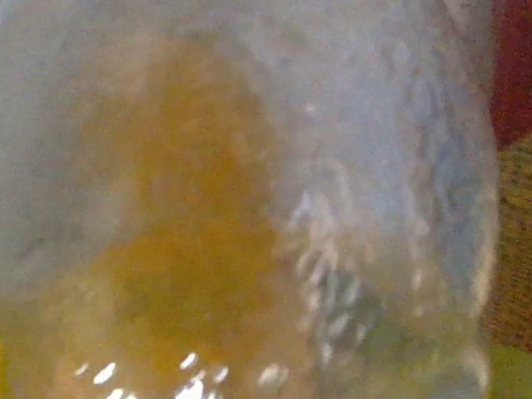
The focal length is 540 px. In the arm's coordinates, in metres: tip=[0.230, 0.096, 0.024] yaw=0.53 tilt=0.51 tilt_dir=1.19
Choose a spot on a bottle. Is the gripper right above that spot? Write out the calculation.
Bottle: pixel (202, 348)
Where the gripper would land: (207, 355)
Offset right in the picture ≈ -0.011 m
Offset up in the picture ≈ 0.015 m
Picture right, in the arm's axes = (cos(yaw), sin(yaw)) = (cos(0.53), sin(0.53)) = (0.863, 0.506)
Picture up, in the arm's axes = (-sin(yaw), cos(yaw)) = (-0.506, 0.863)
Move = offset right × picture right + offset up × picture up = -0.011 × (0.863, 0.506) + 0.015 × (-0.506, 0.863) = (-0.017, 0.007) m
Goal = tip + move = (0.230, 0.096) + (-0.017, 0.007) = (0.213, 0.103) m
Length of the move = √((-0.017)² + 0.007²) = 0.018 m
Lined up (within 0.02 m)? 0.018 < 0.02, so yes
